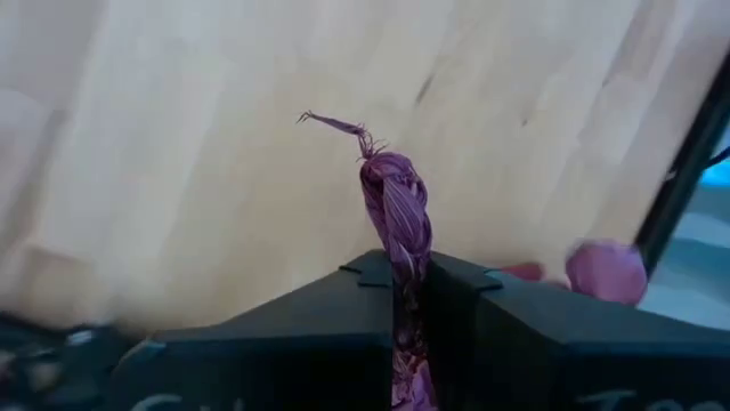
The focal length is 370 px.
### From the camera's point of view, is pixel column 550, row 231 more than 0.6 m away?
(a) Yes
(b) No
b

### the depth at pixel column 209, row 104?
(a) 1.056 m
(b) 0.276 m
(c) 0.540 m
b

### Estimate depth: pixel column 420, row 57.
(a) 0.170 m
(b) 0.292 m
b

